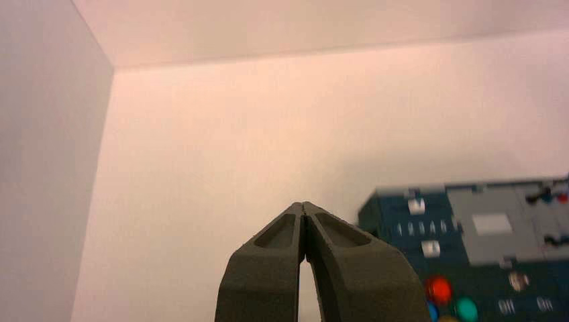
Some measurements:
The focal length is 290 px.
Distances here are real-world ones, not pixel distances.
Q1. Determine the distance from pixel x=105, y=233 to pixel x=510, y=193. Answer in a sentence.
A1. That's roughly 608 millimetres.

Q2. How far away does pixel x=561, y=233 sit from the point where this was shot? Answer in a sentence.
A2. I'd say 380 millimetres.

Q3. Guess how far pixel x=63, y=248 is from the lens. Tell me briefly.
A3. About 409 millimetres.

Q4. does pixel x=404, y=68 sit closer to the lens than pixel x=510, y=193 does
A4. No.

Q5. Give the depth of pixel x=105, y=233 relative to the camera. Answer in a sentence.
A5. That's 457 millimetres.

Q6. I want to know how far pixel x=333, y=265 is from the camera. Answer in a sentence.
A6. I'd say 85 millimetres.

